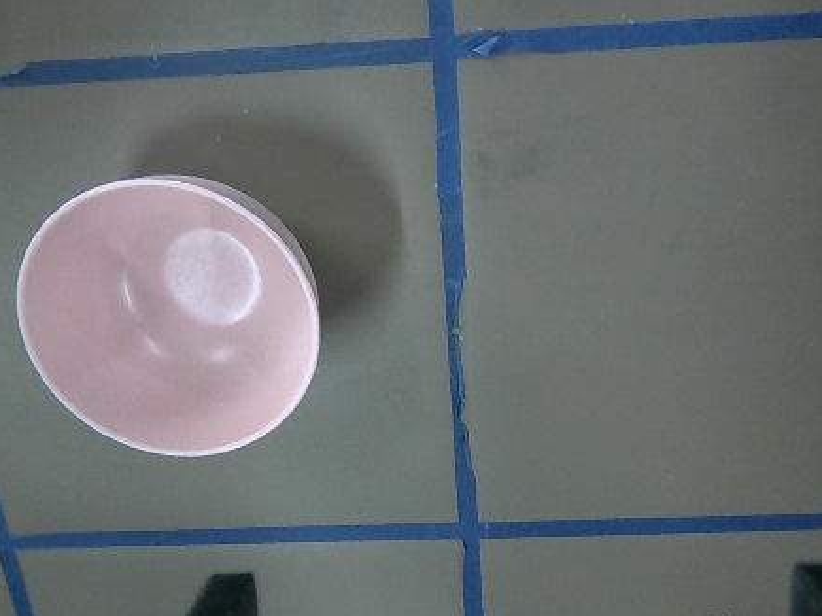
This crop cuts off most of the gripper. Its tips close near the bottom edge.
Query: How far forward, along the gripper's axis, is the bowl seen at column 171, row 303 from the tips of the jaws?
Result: 23.6 cm
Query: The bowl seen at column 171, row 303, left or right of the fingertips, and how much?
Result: Left: 14.1 cm
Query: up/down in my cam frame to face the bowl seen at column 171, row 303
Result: Up
